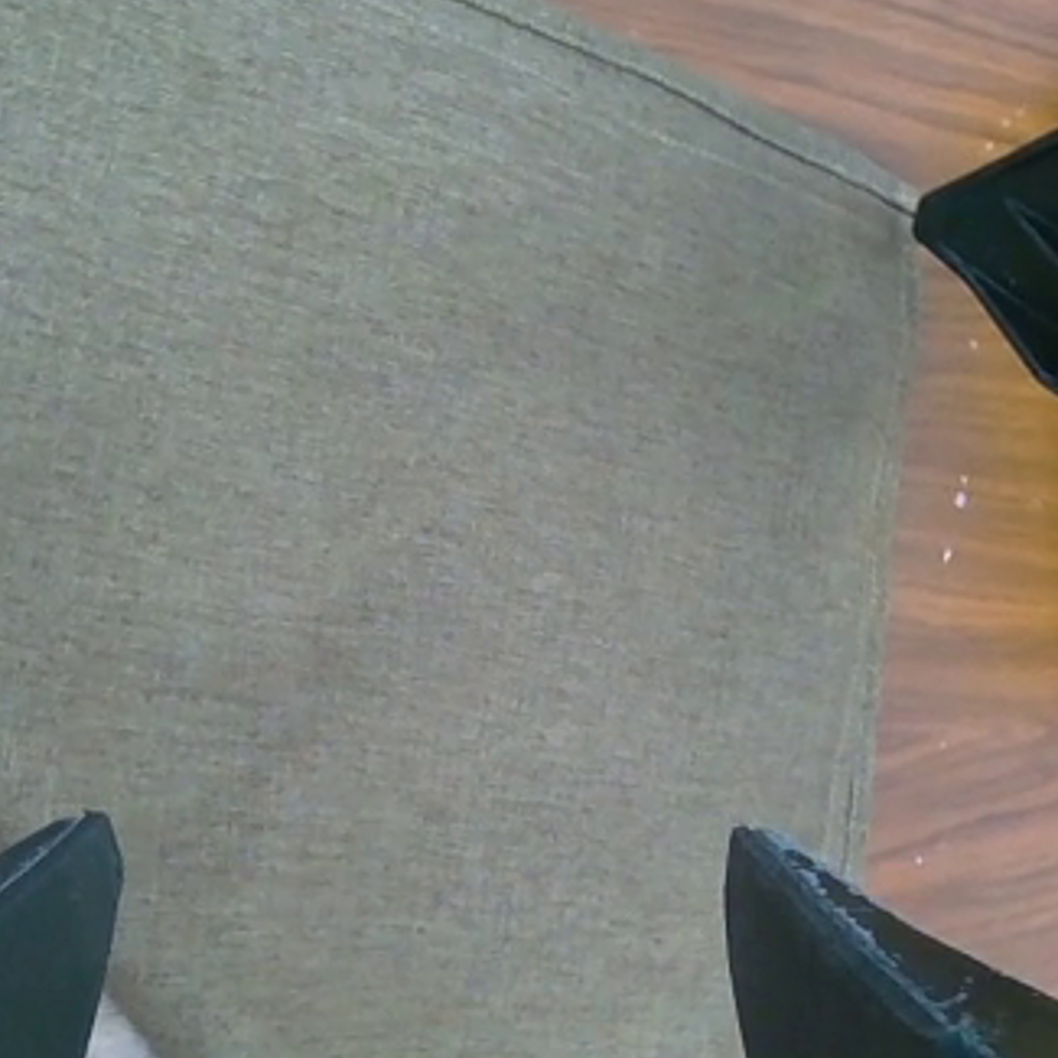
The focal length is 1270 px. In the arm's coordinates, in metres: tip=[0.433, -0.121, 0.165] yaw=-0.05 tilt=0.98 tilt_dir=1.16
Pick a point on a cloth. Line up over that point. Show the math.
Cloth: at (304, 405)
Going straight down, the gripper lands at: (126, 784)
Gap right in the image ≈ 0.040 m
Gap up in the image ≈ 0.087 m
Image right, in the arm's axes = (cos(yaw), sin(yaw)) = (cos(-0.05), sin(-0.05)) = (0.999, -0.050)
Image up, in the arm's axes = (-sin(yaw), cos(yaw)) = (0.050, 0.999)
Move = gap right × image right + gap up × image up = 0.040 × (0.999, -0.050) + 0.087 × (0.050, 0.999) = (0.044, 0.085) m
Target = tip + move = (0.433, -0.121) + (0.044, 0.085) = (0.477, -0.036) m
Distance to move = √(0.044² + 0.085²) = 0.096 m
Already lined up (within 0.02 m)? 0.096 ≥ 0.02, so no
